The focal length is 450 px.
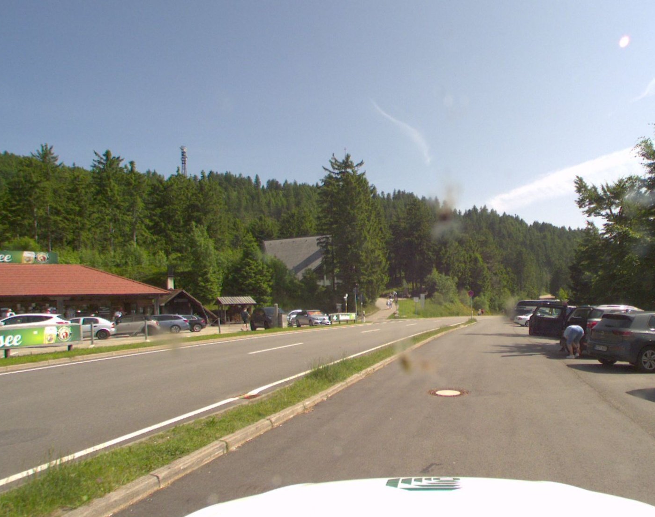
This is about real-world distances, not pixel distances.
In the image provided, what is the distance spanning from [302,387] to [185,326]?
2993 centimetres

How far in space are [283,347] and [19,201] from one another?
77.7 meters

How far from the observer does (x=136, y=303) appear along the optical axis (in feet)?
154

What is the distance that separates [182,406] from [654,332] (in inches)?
389

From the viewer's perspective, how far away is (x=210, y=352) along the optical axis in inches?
607

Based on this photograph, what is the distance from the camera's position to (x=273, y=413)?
6.30 metres

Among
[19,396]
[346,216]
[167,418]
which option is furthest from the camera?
[346,216]

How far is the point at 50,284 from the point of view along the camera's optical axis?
4283 centimetres

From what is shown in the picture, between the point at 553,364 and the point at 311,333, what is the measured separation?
16115 mm

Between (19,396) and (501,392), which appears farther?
(19,396)

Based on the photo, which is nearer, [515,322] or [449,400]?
[449,400]

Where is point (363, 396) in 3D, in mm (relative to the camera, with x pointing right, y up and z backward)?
(642, -2314, -7569)

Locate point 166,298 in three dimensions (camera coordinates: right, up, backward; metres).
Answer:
(-15.09, -4.10, -48.53)

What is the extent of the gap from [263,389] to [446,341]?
11.9 meters

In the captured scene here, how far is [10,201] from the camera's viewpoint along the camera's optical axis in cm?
8002

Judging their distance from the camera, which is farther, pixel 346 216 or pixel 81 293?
pixel 346 216

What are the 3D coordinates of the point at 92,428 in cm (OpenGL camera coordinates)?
(-282, -210, -615)

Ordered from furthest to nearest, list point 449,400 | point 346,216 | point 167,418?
point 346,216 → point 449,400 → point 167,418

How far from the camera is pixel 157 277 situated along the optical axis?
5529cm

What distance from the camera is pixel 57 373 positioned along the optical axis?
452 inches

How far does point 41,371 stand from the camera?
12.0 m

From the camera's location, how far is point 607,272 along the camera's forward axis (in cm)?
2190

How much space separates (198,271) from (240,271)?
500 centimetres
